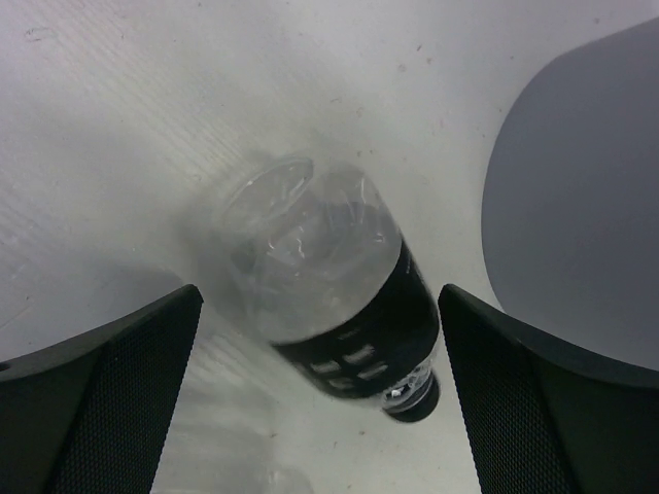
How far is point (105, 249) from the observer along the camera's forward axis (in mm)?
147

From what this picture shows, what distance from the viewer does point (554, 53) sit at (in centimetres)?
22.5

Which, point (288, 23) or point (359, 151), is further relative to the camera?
point (359, 151)

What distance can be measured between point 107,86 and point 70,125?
0.060ft

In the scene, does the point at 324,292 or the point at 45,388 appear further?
the point at 324,292

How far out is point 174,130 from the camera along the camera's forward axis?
0.15 meters

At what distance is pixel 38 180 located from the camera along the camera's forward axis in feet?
0.44

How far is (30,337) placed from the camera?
141 mm

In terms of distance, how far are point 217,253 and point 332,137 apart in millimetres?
70

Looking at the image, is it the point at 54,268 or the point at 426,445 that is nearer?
the point at 54,268

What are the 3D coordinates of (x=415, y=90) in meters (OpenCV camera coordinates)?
(0.038, -0.077, 0.191)

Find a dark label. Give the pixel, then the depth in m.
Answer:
[397, 321], 0.129 m

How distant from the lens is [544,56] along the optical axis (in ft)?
0.73

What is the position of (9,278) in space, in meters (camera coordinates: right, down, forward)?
(-0.112, 0.010, 0.136)

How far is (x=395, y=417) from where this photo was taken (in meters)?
0.18

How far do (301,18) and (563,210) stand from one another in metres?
0.14

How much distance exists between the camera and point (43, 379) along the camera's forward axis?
0.244 feet

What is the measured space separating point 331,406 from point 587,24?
0.26m
